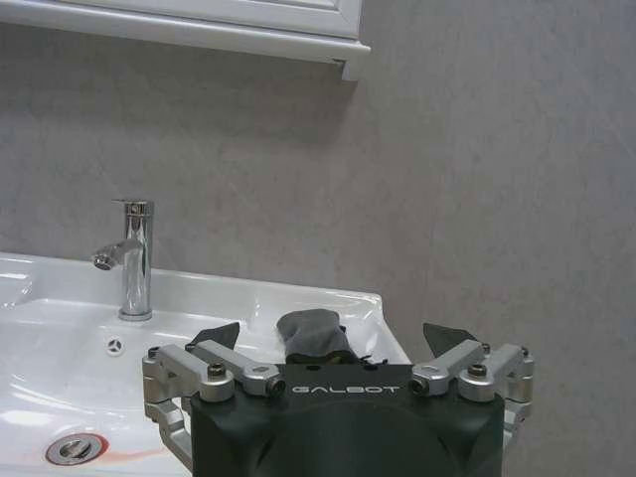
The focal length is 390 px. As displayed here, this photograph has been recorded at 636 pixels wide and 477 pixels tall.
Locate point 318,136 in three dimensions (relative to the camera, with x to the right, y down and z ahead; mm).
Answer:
(11, -178, 653)

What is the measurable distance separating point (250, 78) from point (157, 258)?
0.346 m

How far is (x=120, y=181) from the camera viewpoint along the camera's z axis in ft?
2.143

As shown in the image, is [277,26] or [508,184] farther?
[508,184]

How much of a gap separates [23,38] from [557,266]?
3.249 feet

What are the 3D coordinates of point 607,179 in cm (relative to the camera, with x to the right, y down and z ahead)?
(51.9, -11.0, 66.7)

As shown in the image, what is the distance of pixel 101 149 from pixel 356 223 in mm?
449

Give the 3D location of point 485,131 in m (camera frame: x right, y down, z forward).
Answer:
(0.299, -0.190, 0.659)

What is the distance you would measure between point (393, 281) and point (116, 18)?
0.579 m

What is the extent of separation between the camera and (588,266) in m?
0.681

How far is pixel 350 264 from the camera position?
679 mm

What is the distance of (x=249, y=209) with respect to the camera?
663 millimetres

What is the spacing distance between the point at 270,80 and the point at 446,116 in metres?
0.304

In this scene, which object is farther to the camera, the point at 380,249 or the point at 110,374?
the point at 380,249

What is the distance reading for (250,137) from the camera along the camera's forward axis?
65.0 centimetres

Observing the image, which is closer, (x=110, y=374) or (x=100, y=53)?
(x=110, y=374)

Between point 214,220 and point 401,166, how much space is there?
0.335 metres

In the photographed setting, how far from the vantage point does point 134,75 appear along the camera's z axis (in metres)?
0.638

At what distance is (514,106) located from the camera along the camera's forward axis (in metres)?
0.655

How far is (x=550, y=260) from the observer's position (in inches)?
26.81

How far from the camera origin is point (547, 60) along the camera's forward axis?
0.647 meters
